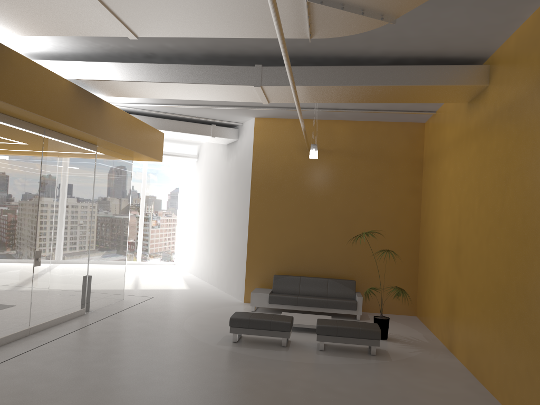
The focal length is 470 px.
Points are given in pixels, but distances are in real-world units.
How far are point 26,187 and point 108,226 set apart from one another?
283 centimetres

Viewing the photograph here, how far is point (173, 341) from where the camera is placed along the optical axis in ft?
24.5

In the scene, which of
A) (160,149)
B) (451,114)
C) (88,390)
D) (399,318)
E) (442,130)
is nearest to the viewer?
(88,390)

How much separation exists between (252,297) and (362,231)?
3005 mm

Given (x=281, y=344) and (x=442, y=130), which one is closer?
(x=281, y=344)

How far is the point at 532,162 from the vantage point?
505cm

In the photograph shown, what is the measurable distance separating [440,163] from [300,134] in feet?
11.3

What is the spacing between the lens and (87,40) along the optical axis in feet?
22.5

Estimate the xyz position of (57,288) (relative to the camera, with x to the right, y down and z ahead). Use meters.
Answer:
(-3.67, 1.49, 8.06)

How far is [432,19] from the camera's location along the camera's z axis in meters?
5.54

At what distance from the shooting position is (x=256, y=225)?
11309mm

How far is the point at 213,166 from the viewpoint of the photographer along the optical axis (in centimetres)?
1448

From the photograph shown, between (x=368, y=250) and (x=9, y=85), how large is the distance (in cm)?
799

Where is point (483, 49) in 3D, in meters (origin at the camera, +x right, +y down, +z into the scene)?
(2.89, -2.08, 6.34)

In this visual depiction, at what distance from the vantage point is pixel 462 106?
25.9 ft

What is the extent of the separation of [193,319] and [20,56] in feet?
17.9

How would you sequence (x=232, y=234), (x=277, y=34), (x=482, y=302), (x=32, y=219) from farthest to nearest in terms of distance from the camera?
1. (x=232, y=234)
2. (x=32, y=219)
3. (x=482, y=302)
4. (x=277, y=34)

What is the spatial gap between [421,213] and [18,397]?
28.7 feet

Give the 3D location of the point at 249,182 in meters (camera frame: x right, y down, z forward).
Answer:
(-0.51, -0.50, 11.49)

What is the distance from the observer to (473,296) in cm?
679

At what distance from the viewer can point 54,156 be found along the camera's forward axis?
777 centimetres

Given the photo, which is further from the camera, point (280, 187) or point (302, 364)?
point (280, 187)

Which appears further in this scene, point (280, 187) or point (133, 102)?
point (280, 187)
